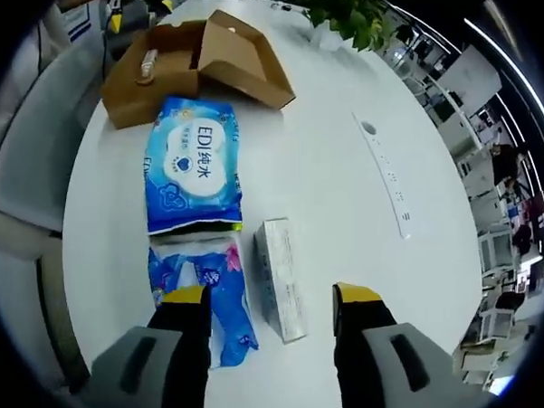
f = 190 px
Estimate depth: the small white carton seen at 279,279. Reply in plain English.

I'd estimate 157 millimetres.

What's the length of the vector from the large blue wipes pack seen at 194,166 to the white power strip seen at 383,175? Reply in plain English.

My estimate is 333 millimetres.

Is the large blue wipes pack seen at 194,166 at a shallower depth than the smaller blue packet seen at 231,304? Answer yes or no.

no

Which is the closer of the two, the white power strip seen at 383,175 or the surface at 173,122? Reply in plain English.

I'd say the surface at 173,122.

Straight-line distance, the smaller blue packet seen at 231,304 to the small white carton seen at 279,279? Reply in plain English.

Approximately 48 millimetres.

Estimate how far from the lens the table seen at 324,124 is. Reply in plain English.

332 millimetres, roughly.

